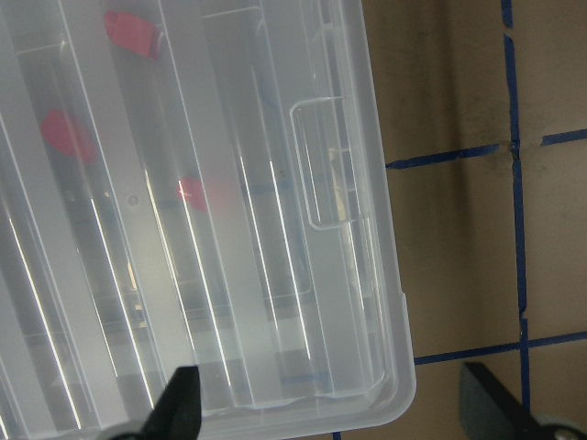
Q1. Tell me how far into the scene pixel (551, 322) sits, measured from the camera. Measure in mm. Roughly is fine. Say it as you would aloud.
A1. Five hundred three millimetres.

Q2. Where along the depth axis is pixel (378, 166), counting from the camera, in mm? Roughly is fine. Say it as you would aloud.
A2. Two hundred eighty-six millimetres.

Q3. the depth at pixel (435, 363), in mm? Roughly is fine. Say it as you would aloud.
A3. Five hundred fifteen millimetres.

Q4. Looking at this photo, would you say pixel (379, 326) is nearer to the camera than pixel (527, 119)?
A4. Yes.

